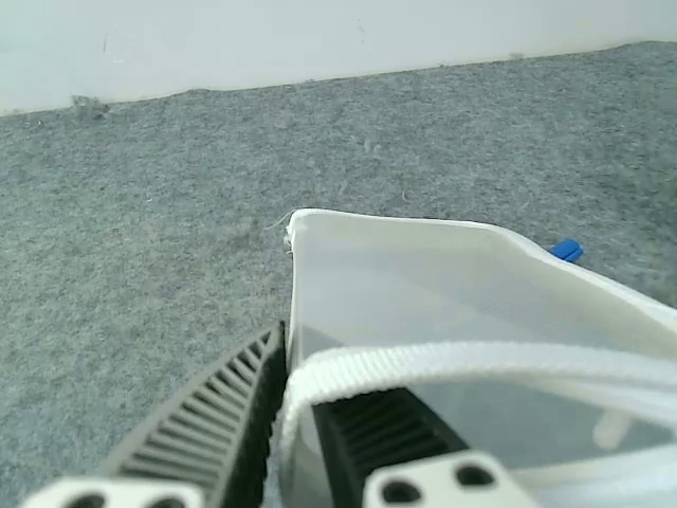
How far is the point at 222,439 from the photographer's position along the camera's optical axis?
0.09 metres

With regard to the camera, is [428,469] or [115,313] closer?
[428,469]

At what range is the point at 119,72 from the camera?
41.5 centimetres

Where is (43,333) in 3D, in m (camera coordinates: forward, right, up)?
(0.258, -0.157, -0.040)

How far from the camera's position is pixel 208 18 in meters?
0.39

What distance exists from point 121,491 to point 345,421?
0.04 meters

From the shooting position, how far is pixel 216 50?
402mm

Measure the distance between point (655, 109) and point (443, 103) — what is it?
5.48 inches

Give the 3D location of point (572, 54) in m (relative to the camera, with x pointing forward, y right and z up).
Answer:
(0.369, 0.182, 0.157)

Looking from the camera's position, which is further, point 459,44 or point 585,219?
point 459,44

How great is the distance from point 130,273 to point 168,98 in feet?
0.59

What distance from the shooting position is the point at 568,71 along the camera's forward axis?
1.164ft

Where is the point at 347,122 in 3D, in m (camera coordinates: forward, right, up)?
(0.349, 0.008, 0.100)

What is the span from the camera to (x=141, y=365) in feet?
0.79

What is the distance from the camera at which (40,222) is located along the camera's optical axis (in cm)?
31.1

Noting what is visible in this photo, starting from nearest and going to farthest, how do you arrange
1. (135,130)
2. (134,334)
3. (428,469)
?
(428,469) → (134,334) → (135,130)

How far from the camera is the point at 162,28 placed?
39.3 cm

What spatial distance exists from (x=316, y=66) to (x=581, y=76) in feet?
0.68

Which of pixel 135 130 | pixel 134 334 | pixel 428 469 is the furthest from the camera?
pixel 135 130

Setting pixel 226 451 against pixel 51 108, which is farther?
pixel 51 108

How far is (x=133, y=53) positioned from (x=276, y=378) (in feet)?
1.26

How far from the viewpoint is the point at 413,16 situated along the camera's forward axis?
0.38m

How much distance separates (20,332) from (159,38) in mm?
263
